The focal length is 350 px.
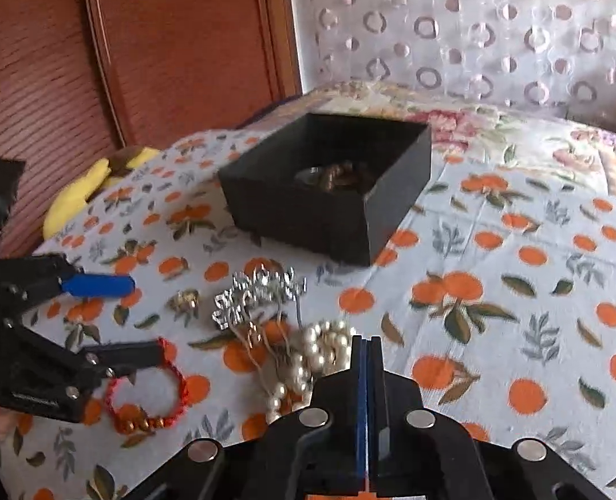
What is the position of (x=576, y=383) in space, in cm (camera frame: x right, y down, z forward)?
(13.8, 7.1, 13.6)

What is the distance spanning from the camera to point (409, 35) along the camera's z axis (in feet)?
5.727

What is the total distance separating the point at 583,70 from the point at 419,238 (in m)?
1.967

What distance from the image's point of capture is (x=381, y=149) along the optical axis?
30.0 cm

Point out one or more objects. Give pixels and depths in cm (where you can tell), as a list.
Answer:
- wooden wardrobe (24, 17)
- yellow soft toy (98, 175): 59.4 cm
- pearl necklace (319, 346)

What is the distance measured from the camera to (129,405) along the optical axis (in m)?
0.181

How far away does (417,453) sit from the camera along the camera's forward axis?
69 millimetres

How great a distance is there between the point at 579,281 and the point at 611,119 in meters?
2.001

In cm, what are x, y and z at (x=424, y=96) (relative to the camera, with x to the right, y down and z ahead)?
(45.2, -63.2, 128.1)

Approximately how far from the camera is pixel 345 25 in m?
1.903

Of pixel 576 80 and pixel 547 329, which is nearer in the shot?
pixel 547 329

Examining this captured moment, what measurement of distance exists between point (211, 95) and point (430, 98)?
0.837m

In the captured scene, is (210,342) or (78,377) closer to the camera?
(78,377)

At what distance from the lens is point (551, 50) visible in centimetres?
133.1

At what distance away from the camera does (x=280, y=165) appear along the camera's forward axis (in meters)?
0.313

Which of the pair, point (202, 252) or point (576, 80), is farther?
point (576, 80)

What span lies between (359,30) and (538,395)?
2268mm

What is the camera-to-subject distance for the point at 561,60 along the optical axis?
4.365ft
